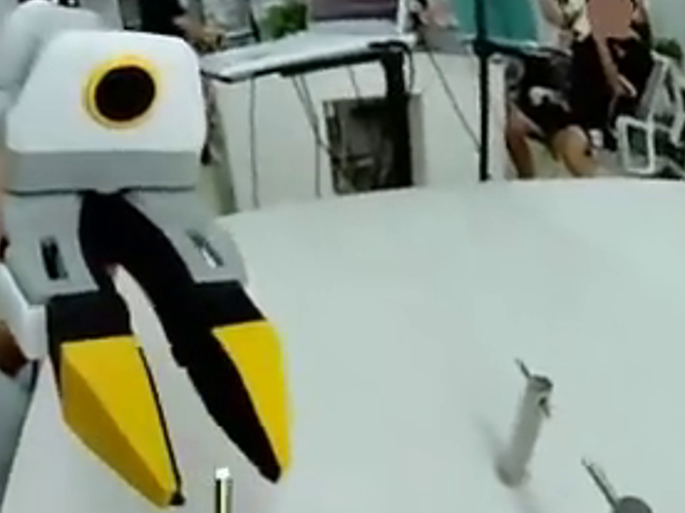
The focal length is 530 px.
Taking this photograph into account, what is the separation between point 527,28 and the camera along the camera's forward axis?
165.0 cm

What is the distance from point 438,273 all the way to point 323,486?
24.0cm

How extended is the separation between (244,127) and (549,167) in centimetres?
133.8

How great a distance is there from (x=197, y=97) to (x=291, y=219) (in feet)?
1.220

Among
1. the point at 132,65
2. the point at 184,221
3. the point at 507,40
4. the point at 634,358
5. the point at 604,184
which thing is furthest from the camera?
the point at 507,40

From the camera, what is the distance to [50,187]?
0.171 m

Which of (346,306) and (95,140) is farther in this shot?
(346,306)

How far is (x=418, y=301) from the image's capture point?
405 mm

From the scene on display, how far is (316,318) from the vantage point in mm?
386

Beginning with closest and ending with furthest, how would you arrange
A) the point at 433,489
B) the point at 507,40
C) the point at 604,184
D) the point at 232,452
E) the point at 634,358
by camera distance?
the point at 433,489
the point at 232,452
the point at 634,358
the point at 604,184
the point at 507,40

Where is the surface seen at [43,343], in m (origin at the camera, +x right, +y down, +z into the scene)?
(-0.087, 0.023, 0.134)

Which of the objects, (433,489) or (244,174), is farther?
(244,174)

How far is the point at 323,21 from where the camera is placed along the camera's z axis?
0.857 meters

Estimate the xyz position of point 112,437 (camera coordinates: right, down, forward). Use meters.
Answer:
(-0.053, 0.042, 0.109)

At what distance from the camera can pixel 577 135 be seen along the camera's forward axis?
2.045 metres

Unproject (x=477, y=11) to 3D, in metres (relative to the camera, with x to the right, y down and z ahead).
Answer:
(0.519, -0.880, 1.678)

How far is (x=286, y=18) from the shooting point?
12.063ft

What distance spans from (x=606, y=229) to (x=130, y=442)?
56.4 centimetres

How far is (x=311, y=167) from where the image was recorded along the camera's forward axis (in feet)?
6.971

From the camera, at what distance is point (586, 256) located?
480 mm

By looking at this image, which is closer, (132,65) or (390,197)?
(132,65)

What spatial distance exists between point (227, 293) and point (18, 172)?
0.089 m

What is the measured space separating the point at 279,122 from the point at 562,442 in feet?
6.256
